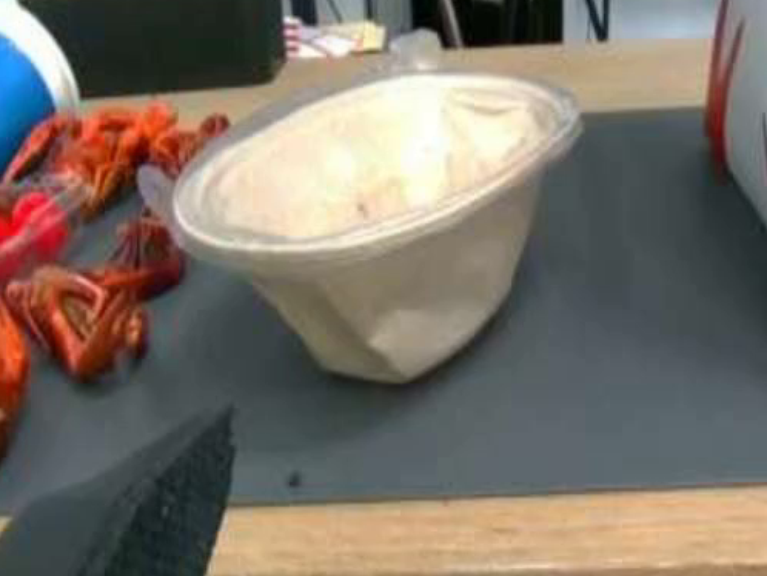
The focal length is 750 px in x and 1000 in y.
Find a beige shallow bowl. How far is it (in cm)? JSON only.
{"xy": [410, 167], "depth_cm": 38.7}
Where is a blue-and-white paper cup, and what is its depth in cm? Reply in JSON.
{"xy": [5, 77], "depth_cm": 52.8}
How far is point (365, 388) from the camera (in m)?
0.32
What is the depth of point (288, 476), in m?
0.28
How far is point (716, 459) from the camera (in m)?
0.28
